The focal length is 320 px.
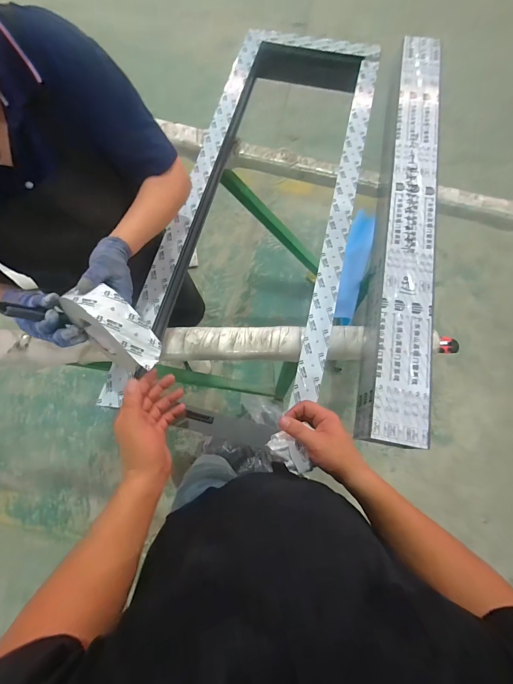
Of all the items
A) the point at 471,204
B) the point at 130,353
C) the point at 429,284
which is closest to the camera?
the point at 130,353

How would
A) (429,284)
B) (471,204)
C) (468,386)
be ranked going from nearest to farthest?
(429,284)
(471,204)
(468,386)

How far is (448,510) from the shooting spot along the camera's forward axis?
52.04 inches

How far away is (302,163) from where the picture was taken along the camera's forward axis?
899 millimetres

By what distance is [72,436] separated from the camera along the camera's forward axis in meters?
1.436

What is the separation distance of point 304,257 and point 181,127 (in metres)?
0.594

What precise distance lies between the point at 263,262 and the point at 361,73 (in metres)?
0.957

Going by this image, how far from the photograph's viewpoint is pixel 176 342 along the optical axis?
0.742 meters

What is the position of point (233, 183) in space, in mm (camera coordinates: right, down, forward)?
(-77, -529, 1057)

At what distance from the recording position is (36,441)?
1.421 metres

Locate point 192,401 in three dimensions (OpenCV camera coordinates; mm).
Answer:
(-296, 276, 1470)

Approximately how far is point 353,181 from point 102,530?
82.4cm

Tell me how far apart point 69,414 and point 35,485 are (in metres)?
0.310

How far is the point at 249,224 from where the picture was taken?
1796mm

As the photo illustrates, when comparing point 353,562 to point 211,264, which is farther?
point 211,264

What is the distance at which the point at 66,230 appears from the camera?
575 mm

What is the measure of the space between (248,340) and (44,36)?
588 mm

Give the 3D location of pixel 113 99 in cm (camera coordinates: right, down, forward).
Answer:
(-22.3, -37.8, 49.3)

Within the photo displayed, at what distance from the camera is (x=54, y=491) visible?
53.51 inches

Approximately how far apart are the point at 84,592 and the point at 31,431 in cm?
137.8

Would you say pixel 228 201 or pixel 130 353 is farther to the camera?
pixel 228 201

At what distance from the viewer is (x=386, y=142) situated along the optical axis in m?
0.856

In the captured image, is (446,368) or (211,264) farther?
(211,264)
